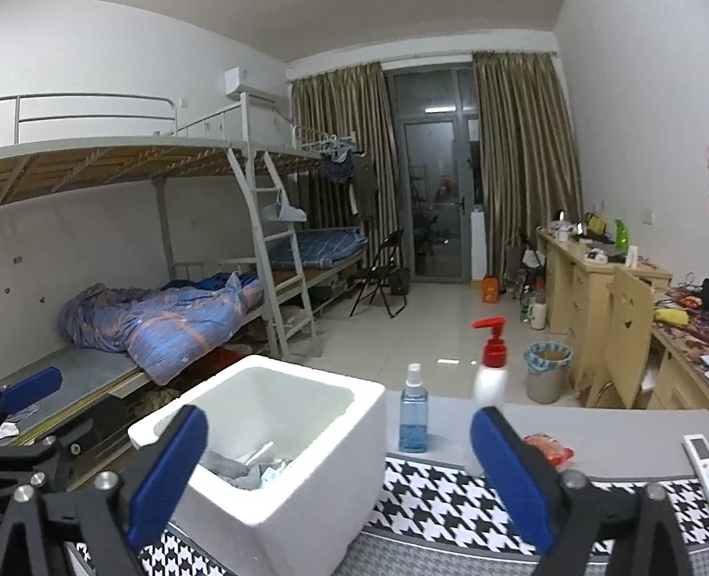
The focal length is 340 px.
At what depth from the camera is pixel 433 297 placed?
11.563 feet

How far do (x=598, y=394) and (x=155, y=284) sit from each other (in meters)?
2.955

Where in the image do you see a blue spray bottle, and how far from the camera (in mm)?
(413, 418), 408 mm

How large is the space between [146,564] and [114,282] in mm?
2347

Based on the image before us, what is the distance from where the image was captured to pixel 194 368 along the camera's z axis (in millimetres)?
1805

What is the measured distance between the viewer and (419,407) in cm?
40.4

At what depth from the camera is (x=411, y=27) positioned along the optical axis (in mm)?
3008

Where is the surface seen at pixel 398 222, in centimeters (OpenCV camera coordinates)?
(52.7, -77.3, 394.6)

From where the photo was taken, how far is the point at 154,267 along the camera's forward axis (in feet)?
7.682

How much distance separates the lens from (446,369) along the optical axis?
207.0cm

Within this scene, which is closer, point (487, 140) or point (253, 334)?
point (253, 334)

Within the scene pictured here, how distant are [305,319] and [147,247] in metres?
1.382

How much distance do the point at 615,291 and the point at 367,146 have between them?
130.72 inches

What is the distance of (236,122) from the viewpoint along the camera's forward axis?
3106mm

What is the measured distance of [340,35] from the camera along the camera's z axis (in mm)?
3207

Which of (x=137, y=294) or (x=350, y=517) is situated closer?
(x=350, y=517)

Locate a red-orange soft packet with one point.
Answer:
(548, 449)

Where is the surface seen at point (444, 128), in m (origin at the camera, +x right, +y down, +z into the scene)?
(1.067, -1.877, 3.575)

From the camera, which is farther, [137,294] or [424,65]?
[424,65]

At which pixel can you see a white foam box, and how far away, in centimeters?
(283, 507), 17.2 centimeters

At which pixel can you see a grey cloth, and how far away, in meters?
[225, 465], 0.286 meters
